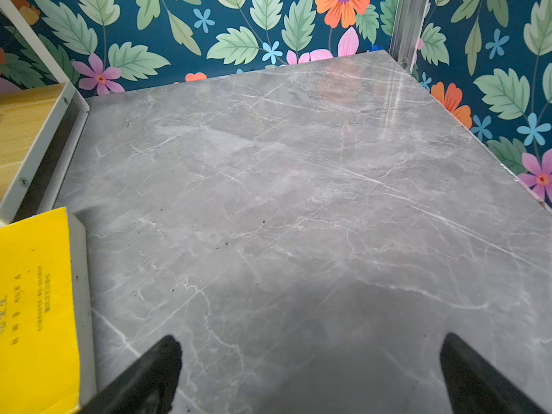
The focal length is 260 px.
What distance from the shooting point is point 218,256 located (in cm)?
21.0

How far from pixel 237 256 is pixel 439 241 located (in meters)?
0.154

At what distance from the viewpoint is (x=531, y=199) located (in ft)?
0.647

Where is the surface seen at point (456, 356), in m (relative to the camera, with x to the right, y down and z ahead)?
(0.071, 0.055, 0.098)

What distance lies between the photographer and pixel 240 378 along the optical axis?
0.522 ft

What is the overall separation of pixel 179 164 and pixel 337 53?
1.041 ft

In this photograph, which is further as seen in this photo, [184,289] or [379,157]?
[379,157]

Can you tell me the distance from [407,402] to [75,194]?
1.024 ft

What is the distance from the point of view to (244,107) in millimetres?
334

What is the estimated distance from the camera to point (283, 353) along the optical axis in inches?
6.41

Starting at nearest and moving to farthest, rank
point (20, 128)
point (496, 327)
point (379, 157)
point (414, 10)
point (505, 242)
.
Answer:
point (496, 327) < point (505, 242) < point (379, 157) < point (20, 128) < point (414, 10)

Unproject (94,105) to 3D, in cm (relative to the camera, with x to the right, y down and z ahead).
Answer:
(-23.8, -12.7, 37.8)

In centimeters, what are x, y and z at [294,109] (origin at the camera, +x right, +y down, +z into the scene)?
(2.4, -11.2, 31.9)

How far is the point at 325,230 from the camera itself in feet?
0.690

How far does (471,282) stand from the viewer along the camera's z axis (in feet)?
0.550

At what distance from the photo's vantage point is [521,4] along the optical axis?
23.3 centimetres

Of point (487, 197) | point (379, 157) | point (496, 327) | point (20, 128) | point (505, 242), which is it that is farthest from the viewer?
point (20, 128)

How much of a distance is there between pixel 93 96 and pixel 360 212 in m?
0.437

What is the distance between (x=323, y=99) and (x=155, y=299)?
0.883 ft

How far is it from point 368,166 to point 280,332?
0.160 m

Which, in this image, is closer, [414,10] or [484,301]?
[484,301]

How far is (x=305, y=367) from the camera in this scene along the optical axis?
0.156m

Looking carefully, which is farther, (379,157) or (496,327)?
(379,157)
